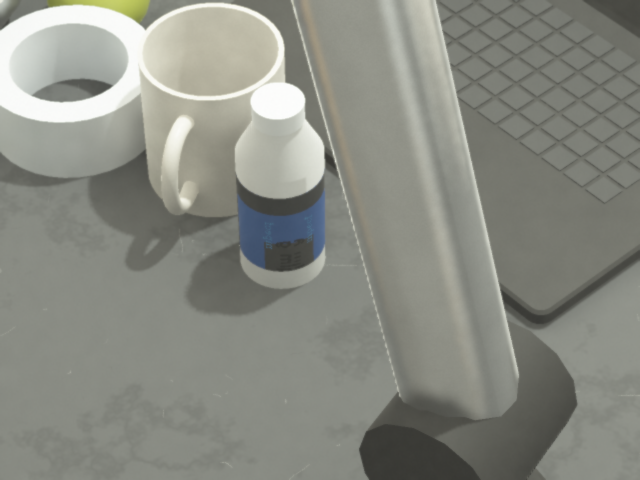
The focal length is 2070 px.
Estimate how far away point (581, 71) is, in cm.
134.6
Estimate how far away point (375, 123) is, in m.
0.877
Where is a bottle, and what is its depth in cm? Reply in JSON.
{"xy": [280, 191], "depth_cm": 117.3}
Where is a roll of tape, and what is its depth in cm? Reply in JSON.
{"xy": [72, 126], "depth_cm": 126.8}
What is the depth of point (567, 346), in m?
1.199
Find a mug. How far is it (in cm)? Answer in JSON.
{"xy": [199, 124], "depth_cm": 121.8}
